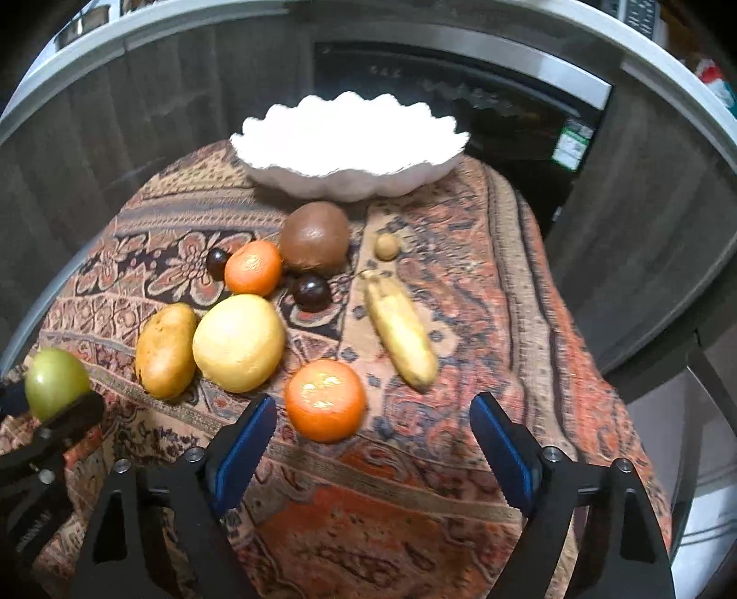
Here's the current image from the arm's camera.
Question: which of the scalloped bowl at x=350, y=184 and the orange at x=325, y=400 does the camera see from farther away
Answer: The scalloped bowl

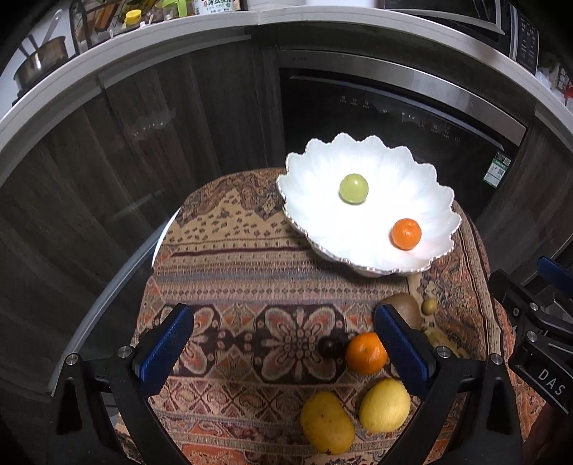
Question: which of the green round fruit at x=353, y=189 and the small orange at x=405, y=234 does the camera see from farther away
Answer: The green round fruit

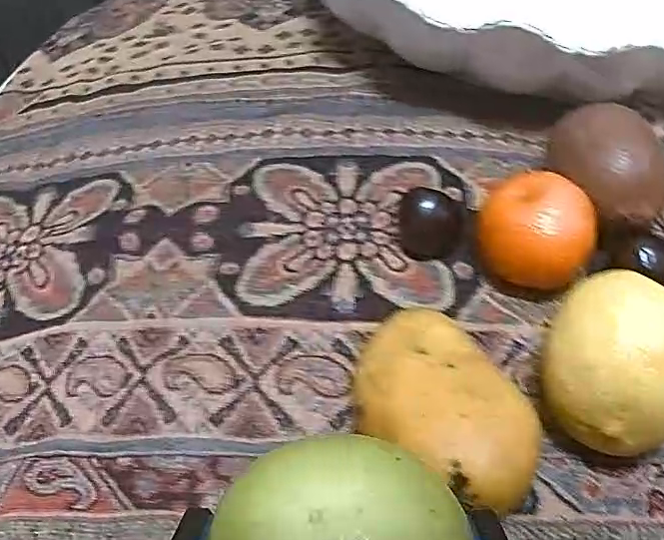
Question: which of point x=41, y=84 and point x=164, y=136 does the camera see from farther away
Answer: Point x=41, y=84

